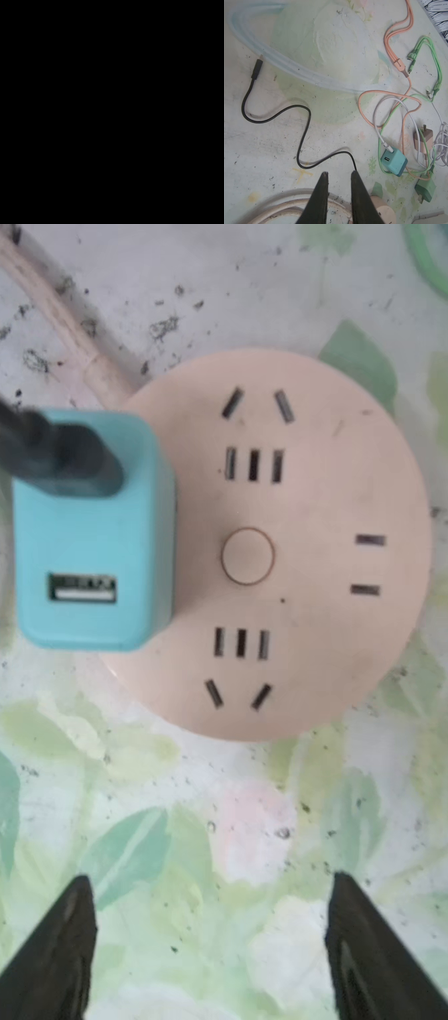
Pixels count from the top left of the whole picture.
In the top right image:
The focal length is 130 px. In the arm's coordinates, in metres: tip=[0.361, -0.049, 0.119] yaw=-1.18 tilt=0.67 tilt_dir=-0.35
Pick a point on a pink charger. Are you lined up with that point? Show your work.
Pink charger: pixel (429, 143)
Spot straight below the gripper: (304, 144)
Gap right in the picture ≈ 0.299 m
Gap up in the picture ≈ -0.030 m
Picture right, in the arm's axes = (cos(yaw), sin(yaw)) = (cos(-1.18), sin(-1.18)) = (0.381, -0.925)
Picture up, in the arm's axes = (-sin(yaw), cos(yaw)) = (0.925, 0.381)
Move = gap right · picture right + gap up · picture up = 0.299 · (0.381, -0.925) + (-0.030) · (0.925, 0.381) = (0.086, -0.288) m
New position = tip + move = (0.361, -0.049) + (0.086, -0.288) = (0.447, -0.337) m
Distance to move = √(0.086² + (-0.288)²) = 0.301 m
Lined up (within 0.02 m)? 0.301 ≥ 0.02, so no
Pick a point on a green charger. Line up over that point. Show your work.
Green charger: pixel (424, 190)
Spot straight below the gripper: (304, 144)
Gap right in the picture ≈ 0.291 m
Gap up in the picture ≈ -0.139 m
Picture right, in the arm's axes = (cos(yaw), sin(yaw)) = (cos(-1.18), sin(-1.18)) = (0.381, -0.925)
Picture up, in the arm's axes = (-sin(yaw), cos(yaw)) = (0.925, 0.381)
Move = gap right · picture right + gap up · picture up = 0.291 · (0.381, -0.925) + (-0.139) · (0.925, 0.381) = (-0.018, -0.322) m
New position = tip + move = (0.361, -0.049) + (-0.018, -0.322) = (0.343, -0.371) m
Distance to move = √((-0.018)² + (-0.322)²) = 0.323 m
Lined up before the move (within 0.02 m)? 0.323 ≥ 0.02, so no
